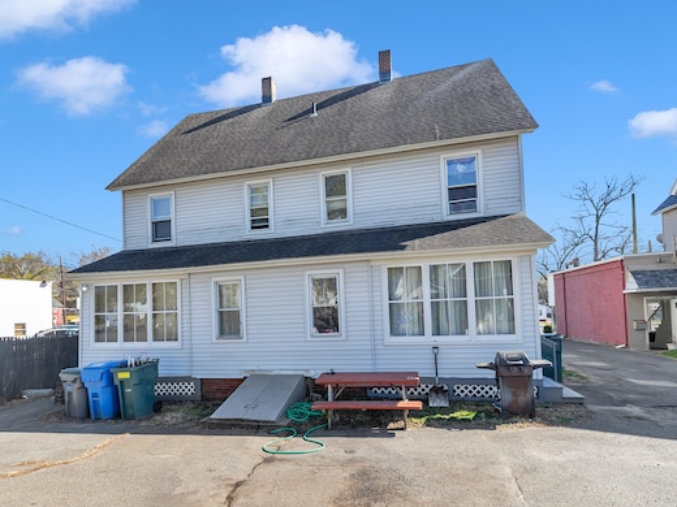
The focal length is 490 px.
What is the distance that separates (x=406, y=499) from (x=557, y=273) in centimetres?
2807

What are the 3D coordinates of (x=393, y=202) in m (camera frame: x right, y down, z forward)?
(1.35, -1.27, 12.01)

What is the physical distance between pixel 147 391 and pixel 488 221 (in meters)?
8.54

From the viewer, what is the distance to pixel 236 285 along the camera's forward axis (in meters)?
12.1

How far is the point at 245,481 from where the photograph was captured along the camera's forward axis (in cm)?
649

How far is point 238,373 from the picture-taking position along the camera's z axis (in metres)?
11.7

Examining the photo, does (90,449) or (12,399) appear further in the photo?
(12,399)

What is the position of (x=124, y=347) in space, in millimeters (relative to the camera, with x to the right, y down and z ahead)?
(-5602, 2463, 12733)

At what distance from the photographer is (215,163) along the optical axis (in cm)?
1370

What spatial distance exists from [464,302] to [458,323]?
18.4 inches

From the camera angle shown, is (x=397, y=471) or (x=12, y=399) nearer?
(x=397, y=471)

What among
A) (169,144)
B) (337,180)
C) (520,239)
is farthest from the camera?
(169,144)

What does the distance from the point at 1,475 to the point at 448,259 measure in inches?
340

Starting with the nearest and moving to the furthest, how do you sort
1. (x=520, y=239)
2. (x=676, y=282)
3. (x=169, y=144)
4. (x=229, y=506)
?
(x=229, y=506) < (x=520, y=239) < (x=169, y=144) < (x=676, y=282)

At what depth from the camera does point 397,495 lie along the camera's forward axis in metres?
5.84

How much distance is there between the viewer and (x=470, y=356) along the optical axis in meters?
10.4

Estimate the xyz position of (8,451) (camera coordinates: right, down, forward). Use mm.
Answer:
(-5705, 3428, 8397)

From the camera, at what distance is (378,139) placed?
12.3 meters

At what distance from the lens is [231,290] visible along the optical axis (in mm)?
12161

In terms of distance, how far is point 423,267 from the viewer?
10.8m

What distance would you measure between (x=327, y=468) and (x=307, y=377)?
439 centimetres

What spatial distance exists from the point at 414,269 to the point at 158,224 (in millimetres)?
7776

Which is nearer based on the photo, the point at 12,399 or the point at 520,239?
the point at 520,239
